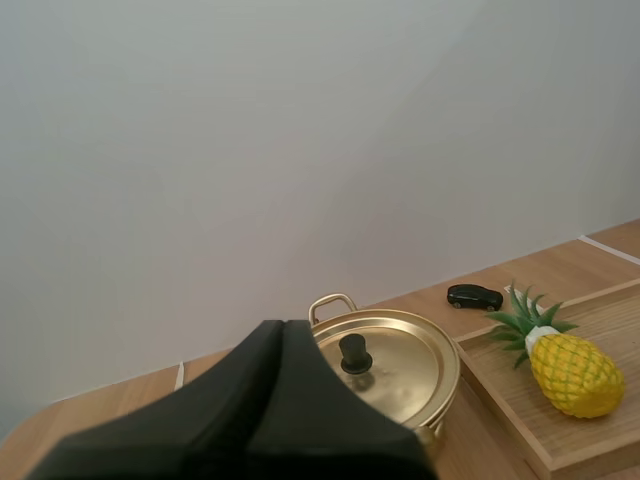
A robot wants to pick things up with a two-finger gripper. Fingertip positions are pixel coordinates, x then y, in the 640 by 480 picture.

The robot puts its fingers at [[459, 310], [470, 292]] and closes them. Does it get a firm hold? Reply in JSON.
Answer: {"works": true}

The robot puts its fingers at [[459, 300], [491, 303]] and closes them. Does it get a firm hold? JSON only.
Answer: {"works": false, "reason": "too_narrow"}

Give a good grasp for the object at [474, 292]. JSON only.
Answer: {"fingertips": [[444, 299], [507, 305]]}

